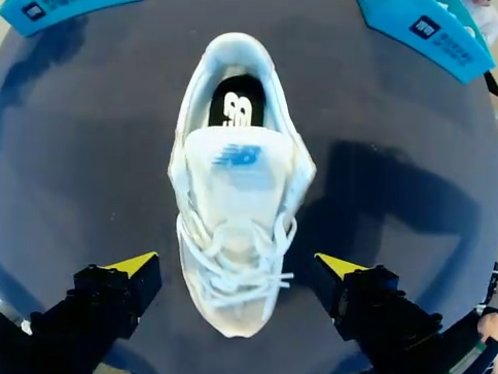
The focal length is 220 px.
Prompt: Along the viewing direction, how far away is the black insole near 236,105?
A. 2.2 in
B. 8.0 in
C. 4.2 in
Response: B

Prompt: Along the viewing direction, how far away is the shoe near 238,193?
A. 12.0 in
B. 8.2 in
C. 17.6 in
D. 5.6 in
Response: D

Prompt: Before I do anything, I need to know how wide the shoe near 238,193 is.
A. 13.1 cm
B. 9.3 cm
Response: B

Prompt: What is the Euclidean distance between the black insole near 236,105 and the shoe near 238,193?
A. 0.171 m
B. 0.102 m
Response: B

